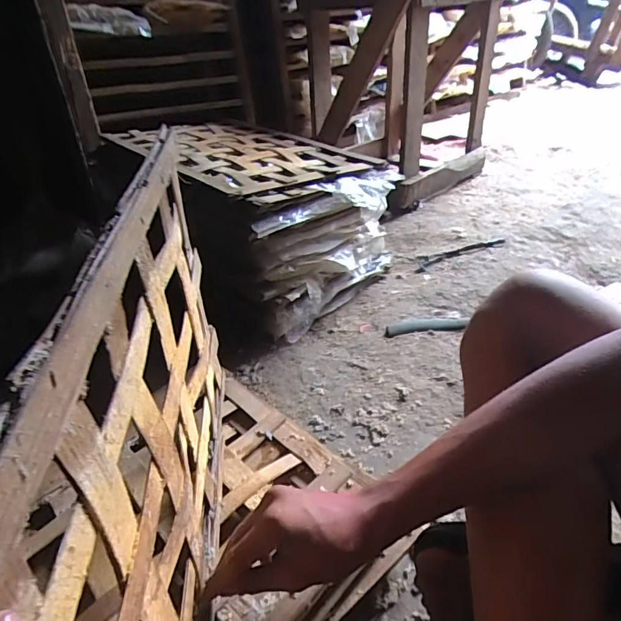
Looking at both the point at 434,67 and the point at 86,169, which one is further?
the point at 434,67

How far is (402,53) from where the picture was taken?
164.1 cm

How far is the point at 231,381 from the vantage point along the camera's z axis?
25.33 inches

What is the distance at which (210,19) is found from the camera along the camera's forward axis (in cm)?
139.1

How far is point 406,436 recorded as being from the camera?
623 millimetres

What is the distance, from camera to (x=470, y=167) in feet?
4.850

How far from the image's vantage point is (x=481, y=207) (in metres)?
1.315

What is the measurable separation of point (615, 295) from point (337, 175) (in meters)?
0.558

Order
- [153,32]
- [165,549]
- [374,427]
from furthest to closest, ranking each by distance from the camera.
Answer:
[153,32] > [374,427] > [165,549]

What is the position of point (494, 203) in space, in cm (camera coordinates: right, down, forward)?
(53.5, -31.0, 132.8)

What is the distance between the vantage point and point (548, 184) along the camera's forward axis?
4.617ft

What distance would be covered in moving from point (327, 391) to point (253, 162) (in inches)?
16.83

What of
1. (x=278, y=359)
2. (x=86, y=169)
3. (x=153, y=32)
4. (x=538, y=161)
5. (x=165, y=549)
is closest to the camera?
(x=165, y=549)

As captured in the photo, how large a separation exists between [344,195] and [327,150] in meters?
0.183

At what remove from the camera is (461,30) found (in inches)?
64.69

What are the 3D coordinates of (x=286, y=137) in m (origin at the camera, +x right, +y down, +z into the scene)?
(-0.050, -0.369, 0.975)

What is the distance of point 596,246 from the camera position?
3.359 ft

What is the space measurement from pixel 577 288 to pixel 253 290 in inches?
20.02

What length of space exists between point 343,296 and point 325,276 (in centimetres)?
9.2

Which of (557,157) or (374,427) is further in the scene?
(557,157)

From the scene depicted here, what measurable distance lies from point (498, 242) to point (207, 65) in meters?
1.009

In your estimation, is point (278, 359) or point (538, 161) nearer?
point (278, 359)

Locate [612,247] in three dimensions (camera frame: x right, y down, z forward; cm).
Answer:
(66.7, -14.0, 101.2)
